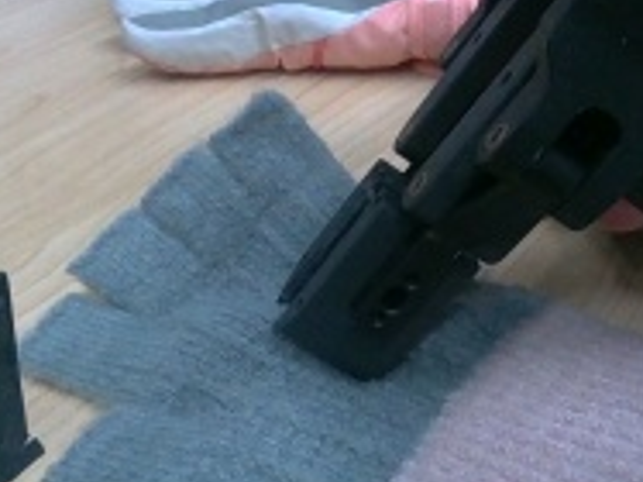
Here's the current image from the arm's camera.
From the fingerless knit glove seen at (273, 383), how far is the spot at (266, 373), in cm? 0.3 cm.
Tell me which of the spot at (630, 280) and the fingerless knit glove seen at (273, 383) sits nearer to the lens. The fingerless knit glove seen at (273, 383).
Estimate the camera's range to the spot at (314, 12). (Unit: cm) 29.0 cm.
In three-dimensional space, how far apart are the spot at (293, 43) and the spot at (630, 280), in cm? 16.2 cm.
Does the spot at (489, 53) appear deeper in the image than the spot at (293, 43)? Answer yes or no. No.
Along the viewing direction, how far away is the spot at (400, 376), in cm? 15.4 cm.
